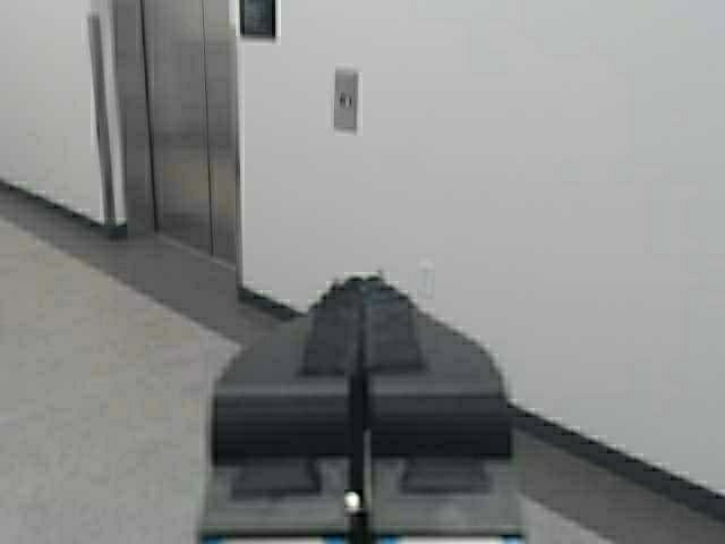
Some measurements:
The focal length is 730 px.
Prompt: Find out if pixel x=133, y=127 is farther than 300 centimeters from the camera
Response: yes

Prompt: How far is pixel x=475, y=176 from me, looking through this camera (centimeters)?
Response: 211.5 centimeters

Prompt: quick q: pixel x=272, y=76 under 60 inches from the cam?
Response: no

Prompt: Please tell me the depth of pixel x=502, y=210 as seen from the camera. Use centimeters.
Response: 207.2 centimeters

